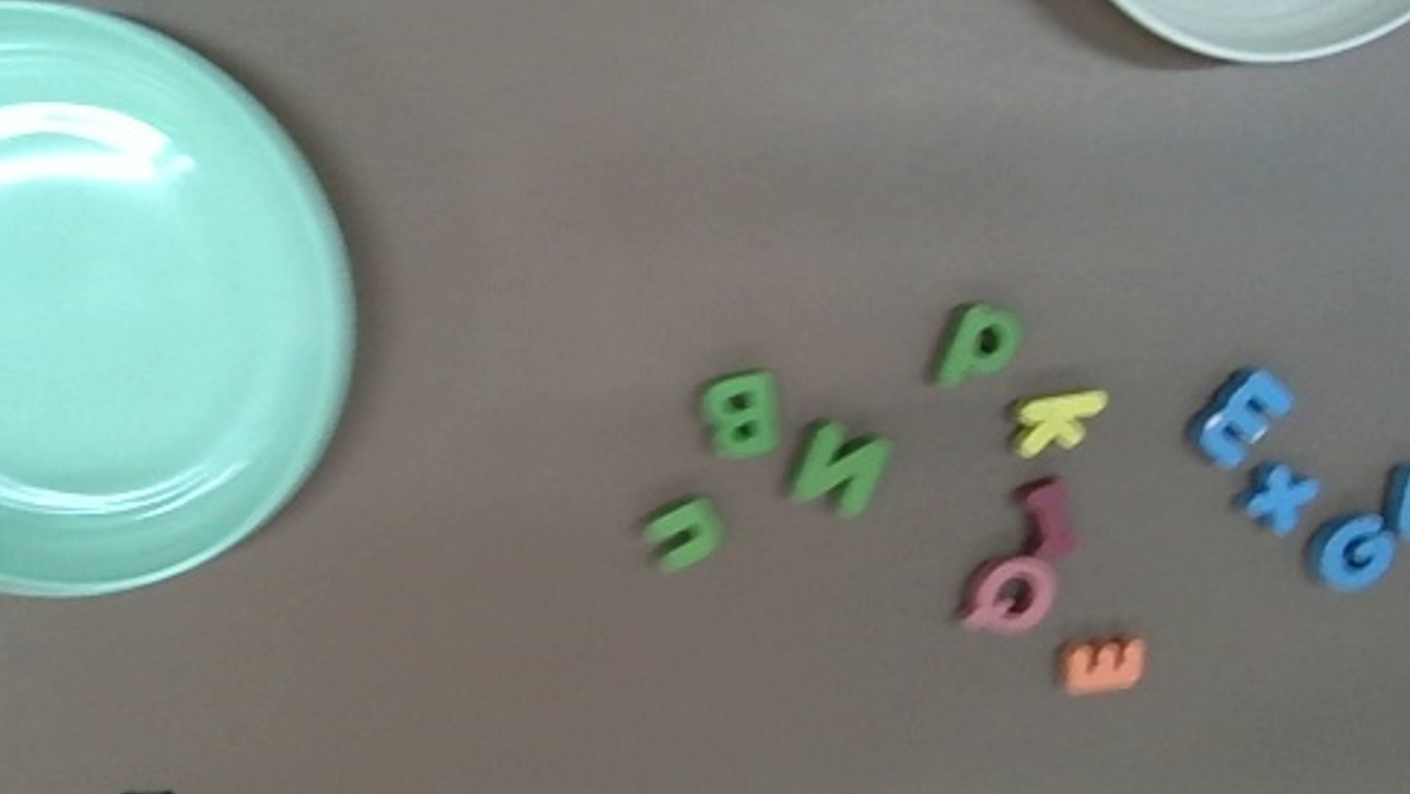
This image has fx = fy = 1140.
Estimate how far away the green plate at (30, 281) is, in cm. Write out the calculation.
Actual size ≈ 19.8 cm
Edge pixels: (30, 4), (30, 591)
Apparent size = 591 - 4 = 587 px
Depth = focal length · actual size / apparent size = 1140 · 19.8 / 587 = 38.5 cm
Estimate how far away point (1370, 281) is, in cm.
45.1
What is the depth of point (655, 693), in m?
0.47
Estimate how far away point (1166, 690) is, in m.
0.49
